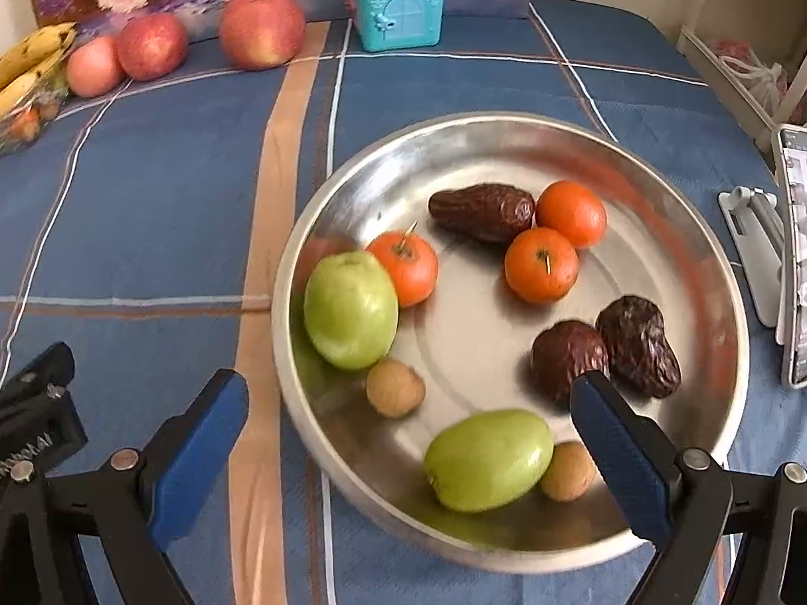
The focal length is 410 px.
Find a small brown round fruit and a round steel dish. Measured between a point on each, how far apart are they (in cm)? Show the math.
Small brown round fruit: at (395, 389), depth ≈ 15.6 cm
Round steel dish: at (469, 338), depth ≈ 19.0 cm
Gap across the image ≈ 3.7 cm
Depth gap = 19.0 - 15.6 = 3.4 cm
Straight-line distance = sqrt(gap across the image^2 + depth gap^2) = sqrt(3.7^2 + 3.4^2) = 5.0 cm
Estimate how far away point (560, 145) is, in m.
0.226
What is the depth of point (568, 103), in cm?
28.5
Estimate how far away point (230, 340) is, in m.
0.188
